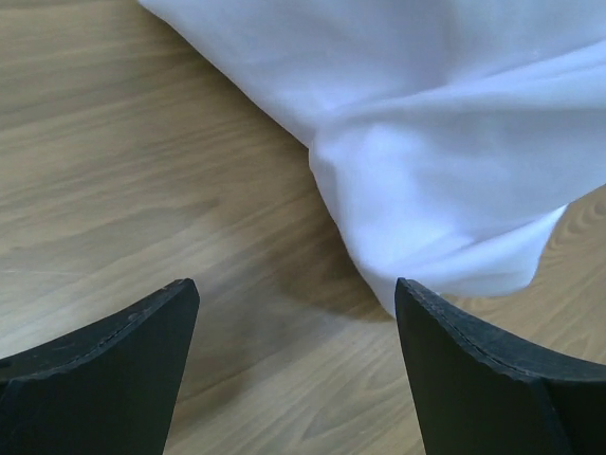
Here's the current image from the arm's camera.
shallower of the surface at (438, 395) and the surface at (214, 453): The surface at (438, 395)
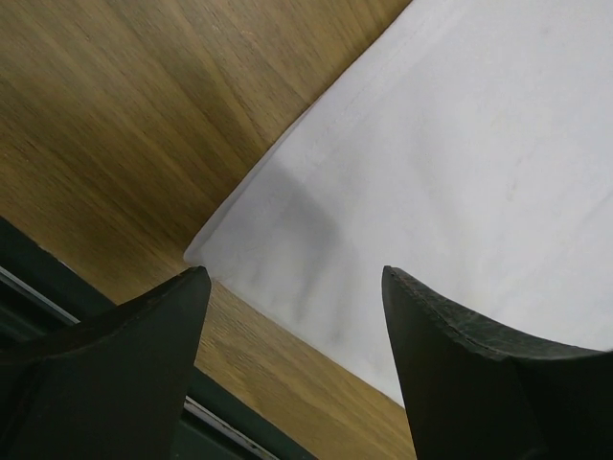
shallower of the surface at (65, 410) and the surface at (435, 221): The surface at (65, 410)
